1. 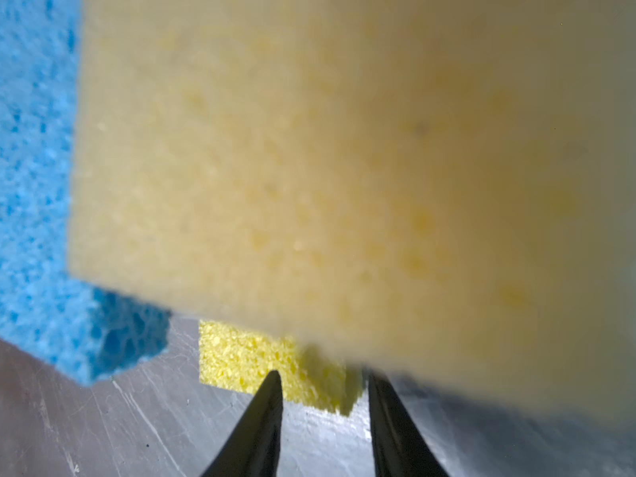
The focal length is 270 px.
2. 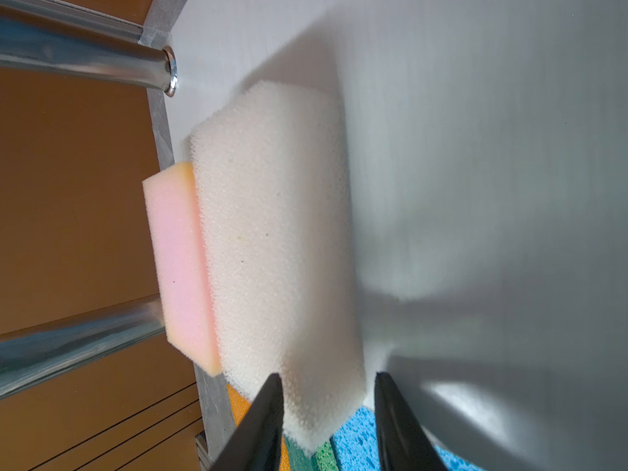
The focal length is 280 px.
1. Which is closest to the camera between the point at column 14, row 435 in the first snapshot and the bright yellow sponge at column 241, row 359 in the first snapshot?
bright yellow sponge at column 241, row 359 in the first snapshot
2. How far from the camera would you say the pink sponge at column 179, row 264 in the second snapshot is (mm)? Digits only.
154
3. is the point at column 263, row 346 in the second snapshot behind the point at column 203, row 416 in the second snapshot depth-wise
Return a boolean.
False
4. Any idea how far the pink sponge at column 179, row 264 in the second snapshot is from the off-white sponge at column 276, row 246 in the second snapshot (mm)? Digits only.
88
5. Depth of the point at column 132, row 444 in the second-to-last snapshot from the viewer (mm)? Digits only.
187
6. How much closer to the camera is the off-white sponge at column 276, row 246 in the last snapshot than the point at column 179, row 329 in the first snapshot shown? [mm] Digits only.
74
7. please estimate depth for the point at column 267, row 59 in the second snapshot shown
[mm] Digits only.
119
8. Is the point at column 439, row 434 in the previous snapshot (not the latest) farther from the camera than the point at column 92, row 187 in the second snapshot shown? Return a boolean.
False
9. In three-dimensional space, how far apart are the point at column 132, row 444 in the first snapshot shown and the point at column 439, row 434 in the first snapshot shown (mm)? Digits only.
201
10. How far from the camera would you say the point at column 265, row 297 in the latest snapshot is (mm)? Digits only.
100
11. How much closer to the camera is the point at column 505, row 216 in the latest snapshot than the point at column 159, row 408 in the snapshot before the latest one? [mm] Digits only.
111
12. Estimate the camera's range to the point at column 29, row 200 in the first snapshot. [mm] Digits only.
65
